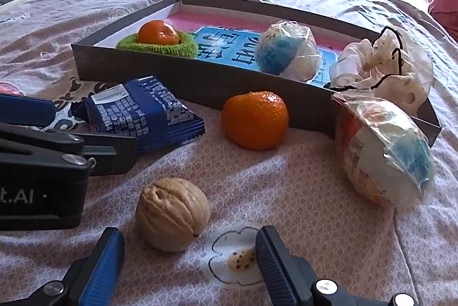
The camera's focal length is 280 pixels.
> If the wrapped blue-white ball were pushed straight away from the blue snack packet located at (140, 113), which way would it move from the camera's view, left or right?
right
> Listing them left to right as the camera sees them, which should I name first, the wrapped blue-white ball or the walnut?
the walnut
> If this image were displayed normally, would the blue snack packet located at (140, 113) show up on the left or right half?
left
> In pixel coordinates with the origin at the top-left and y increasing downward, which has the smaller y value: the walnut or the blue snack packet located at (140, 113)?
the blue snack packet
